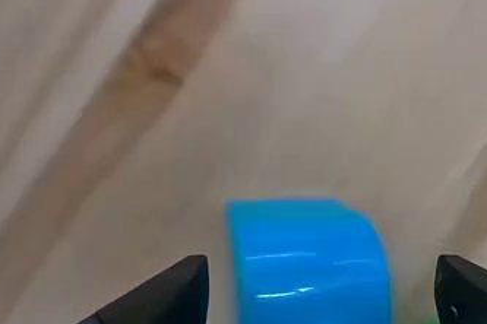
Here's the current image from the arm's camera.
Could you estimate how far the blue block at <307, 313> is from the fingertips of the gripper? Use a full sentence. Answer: The distance from the fingertips to the blue block at <307, 313> is 1.3 cm.
